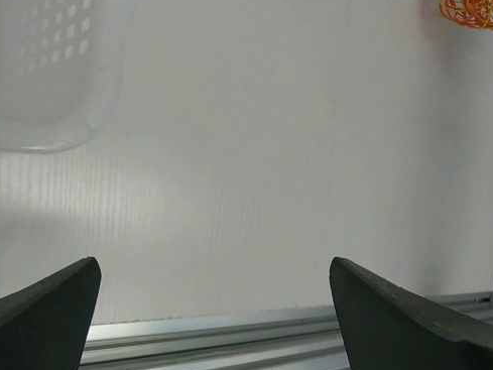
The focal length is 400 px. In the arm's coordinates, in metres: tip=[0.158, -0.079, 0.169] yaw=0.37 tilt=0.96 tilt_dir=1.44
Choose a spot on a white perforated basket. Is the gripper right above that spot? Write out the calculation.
White perforated basket: at (7, 56)
Where the gripper would land: (86, 227)
Offset right in the image: about -0.050 m
Offset up in the image: about 0.107 m
Image right, in the arm's axes = (cos(yaw), sin(yaw)) = (cos(0.37), sin(0.37)) = (0.932, 0.362)
Image up, in the arm's axes = (-sin(yaw), cos(yaw)) = (-0.362, 0.932)
Move = offset right * image right + offset up * image up = -0.050 * (0.932, 0.362) + 0.107 * (-0.362, 0.932) = (-0.085, 0.082) m
Goal = tip + move = (0.158, -0.079) + (-0.085, 0.082) = (0.073, 0.003) m
Length of the move = sqrt((-0.085)^2 + 0.082^2) = 0.118 m
Lined up (within 0.02 m)? 0.118 >= 0.02, so no
